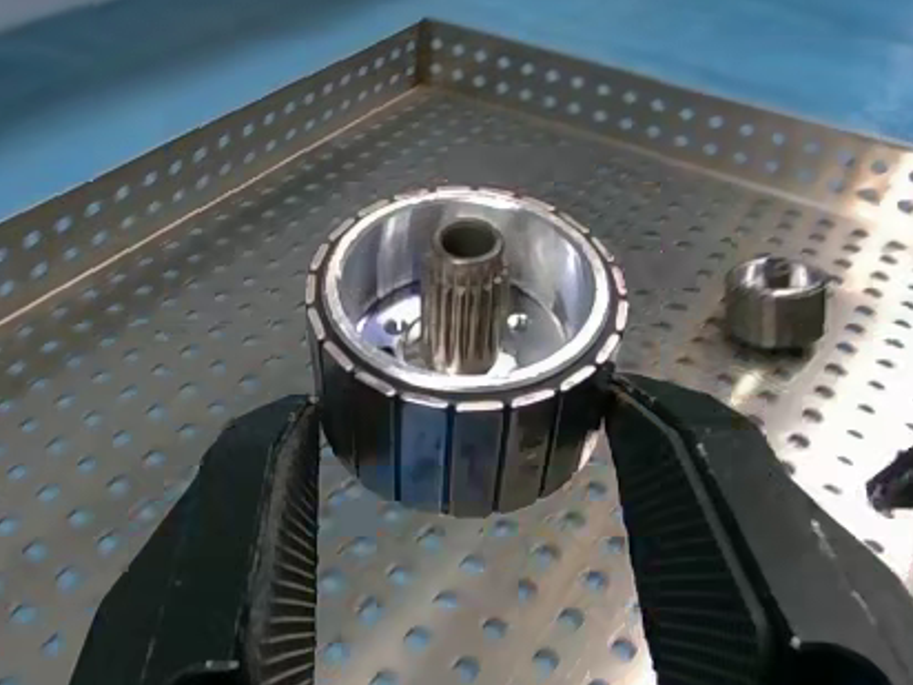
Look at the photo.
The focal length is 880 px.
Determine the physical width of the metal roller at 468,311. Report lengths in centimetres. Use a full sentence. The estimated width of the metal roller at 468,311 is 3.3 centimetres.
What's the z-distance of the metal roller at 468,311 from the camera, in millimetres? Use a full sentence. The metal roller at 468,311 is at a depth of 96 millimetres.
